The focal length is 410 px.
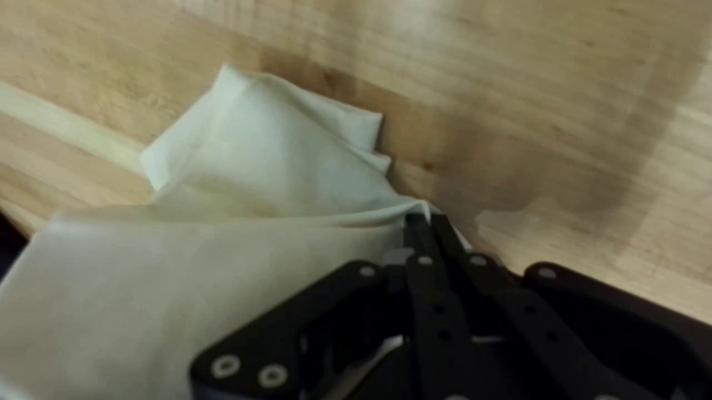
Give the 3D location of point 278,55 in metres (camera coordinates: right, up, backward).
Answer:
(-0.029, 0.054, -0.152)

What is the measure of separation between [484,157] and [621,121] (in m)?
0.042

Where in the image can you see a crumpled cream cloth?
(166,288)

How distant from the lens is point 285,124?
167mm

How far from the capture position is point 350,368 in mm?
113

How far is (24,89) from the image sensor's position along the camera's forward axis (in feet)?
0.735

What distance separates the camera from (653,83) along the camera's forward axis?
4.45 inches

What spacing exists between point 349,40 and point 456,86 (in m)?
0.039

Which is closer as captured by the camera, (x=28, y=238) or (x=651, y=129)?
(x=651, y=129)

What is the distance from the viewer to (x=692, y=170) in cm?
12.4

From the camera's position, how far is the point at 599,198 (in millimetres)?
140

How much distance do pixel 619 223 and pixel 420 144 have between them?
2.95 inches

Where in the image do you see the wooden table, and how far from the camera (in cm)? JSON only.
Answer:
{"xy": [583, 83], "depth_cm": 11.9}

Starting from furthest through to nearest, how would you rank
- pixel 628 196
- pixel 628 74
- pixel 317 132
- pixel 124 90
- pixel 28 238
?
pixel 28 238
pixel 124 90
pixel 317 132
pixel 628 196
pixel 628 74

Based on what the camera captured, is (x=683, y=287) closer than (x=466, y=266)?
No

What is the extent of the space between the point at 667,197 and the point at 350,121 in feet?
0.365

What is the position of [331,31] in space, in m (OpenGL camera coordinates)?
(-0.008, 0.057, -0.137)

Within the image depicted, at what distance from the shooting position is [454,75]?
5.17 inches

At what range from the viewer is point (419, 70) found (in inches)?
5.29
